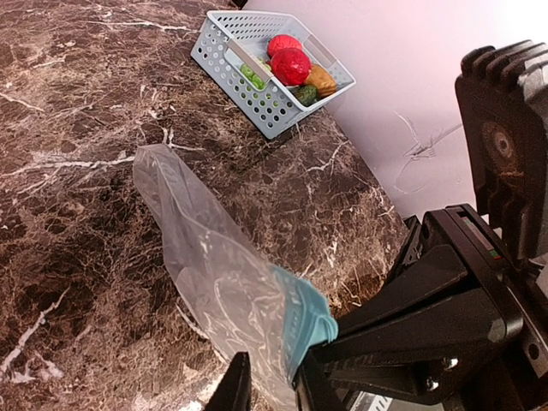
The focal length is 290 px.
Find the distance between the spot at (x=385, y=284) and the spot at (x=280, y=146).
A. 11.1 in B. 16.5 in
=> A. 11.1 in
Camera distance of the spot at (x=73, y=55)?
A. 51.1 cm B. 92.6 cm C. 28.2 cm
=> C. 28.2 cm
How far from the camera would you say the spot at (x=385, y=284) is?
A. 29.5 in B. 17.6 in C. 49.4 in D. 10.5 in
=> B. 17.6 in
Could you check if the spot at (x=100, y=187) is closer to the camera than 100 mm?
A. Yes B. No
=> B. No
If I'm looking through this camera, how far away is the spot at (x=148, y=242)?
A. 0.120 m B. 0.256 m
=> B. 0.256 m
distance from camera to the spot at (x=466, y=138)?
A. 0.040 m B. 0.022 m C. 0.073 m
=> C. 0.073 m
